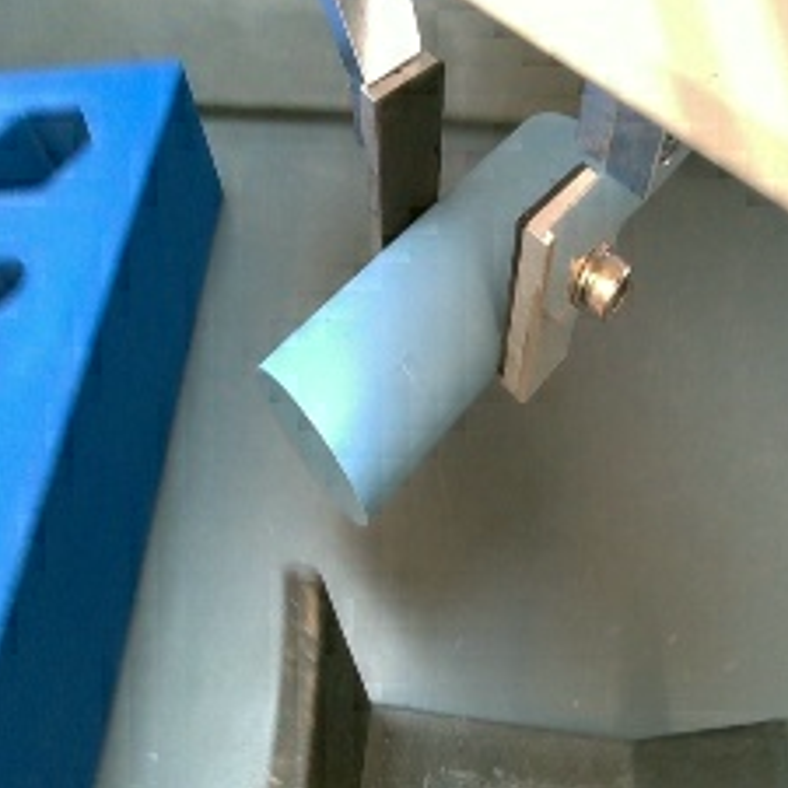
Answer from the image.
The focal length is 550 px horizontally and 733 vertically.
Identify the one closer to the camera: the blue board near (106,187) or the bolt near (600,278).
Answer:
the bolt
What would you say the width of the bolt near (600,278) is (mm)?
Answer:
12 mm
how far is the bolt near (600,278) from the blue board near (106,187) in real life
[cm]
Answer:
16.7 cm
